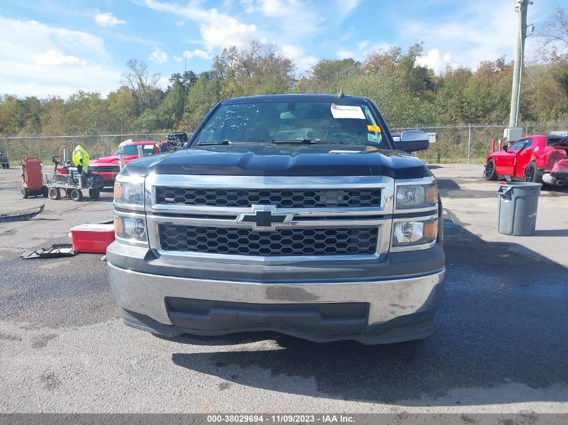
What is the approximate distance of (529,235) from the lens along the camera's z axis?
738 centimetres

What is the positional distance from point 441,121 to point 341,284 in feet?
144

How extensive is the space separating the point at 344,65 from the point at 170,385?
6024cm

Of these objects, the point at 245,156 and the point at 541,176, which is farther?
the point at 541,176

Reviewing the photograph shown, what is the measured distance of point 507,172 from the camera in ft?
47.1

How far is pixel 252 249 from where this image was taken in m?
2.67

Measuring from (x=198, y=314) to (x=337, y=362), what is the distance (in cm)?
110

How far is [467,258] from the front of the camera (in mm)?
6051

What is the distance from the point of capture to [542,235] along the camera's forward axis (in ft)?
24.5

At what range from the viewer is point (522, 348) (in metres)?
3.39

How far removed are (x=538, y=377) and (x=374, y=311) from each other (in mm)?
1311

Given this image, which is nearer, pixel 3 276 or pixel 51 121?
pixel 3 276

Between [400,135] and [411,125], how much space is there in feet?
88.9

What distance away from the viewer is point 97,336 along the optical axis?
369 cm

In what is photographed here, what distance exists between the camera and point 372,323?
262 centimetres

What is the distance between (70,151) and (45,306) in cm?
3361

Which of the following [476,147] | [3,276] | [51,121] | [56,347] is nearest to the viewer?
[56,347]

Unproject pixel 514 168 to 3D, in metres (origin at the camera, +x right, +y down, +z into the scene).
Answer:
(7.04, -1.33, 13.86)

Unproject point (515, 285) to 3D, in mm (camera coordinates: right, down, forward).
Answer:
(2509, 793, 4910)

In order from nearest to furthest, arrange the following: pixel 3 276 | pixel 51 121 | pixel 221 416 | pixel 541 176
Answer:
pixel 221 416, pixel 3 276, pixel 541 176, pixel 51 121

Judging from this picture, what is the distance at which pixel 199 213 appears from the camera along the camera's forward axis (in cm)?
267

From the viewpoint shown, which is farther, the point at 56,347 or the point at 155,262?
the point at 56,347

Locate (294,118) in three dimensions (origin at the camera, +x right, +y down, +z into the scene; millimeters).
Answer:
(100, -875, 4219)
